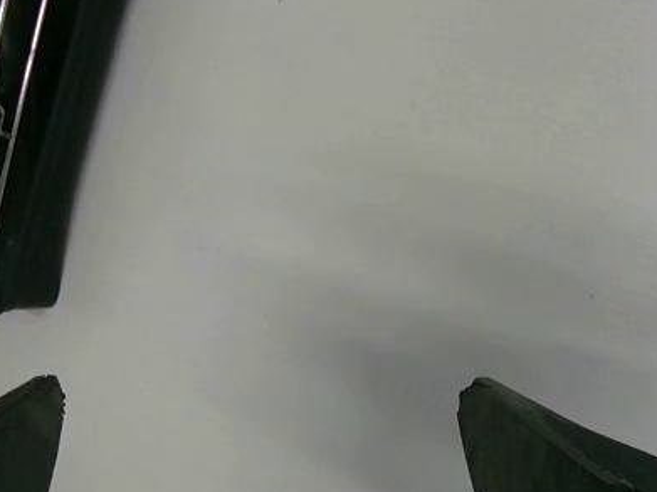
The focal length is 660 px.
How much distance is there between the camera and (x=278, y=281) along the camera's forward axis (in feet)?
1.131

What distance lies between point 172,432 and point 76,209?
0.162m

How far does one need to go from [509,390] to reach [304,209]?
21.6 cm

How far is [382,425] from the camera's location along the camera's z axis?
1.016ft

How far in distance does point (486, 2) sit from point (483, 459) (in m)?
0.228

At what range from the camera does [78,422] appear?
0.413 metres

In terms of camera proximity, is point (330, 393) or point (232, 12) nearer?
point (330, 393)

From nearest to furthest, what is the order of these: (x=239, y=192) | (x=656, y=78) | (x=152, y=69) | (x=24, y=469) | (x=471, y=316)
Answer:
(x=24, y=469), (x=656, y=78), (x=471, y=316), (x=239, y=192), (x=152, y=69)

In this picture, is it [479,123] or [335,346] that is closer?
[479,123]

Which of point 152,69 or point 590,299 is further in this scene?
point 152,69

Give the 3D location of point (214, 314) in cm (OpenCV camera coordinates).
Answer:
(-6.4, 3.9, 36.4)

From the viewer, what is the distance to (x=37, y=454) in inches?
4.94

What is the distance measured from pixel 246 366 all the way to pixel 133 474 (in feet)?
0.362

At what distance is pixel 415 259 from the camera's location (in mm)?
309

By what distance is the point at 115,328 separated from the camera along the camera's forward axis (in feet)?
1.317

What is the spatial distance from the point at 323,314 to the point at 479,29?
149 millimetres

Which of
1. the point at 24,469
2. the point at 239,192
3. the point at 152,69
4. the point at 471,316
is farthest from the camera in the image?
the point at 152,69

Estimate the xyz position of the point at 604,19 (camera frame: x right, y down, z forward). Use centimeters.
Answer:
(10.9, -9.0, 27.9)

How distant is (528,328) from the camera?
282mm

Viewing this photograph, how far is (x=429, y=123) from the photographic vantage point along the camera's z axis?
12.26 inches

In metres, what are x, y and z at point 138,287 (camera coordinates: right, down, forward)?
(-0.115, 0.026, 0.394)

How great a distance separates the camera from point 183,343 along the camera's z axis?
0.373 m

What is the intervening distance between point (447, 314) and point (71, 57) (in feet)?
0.840
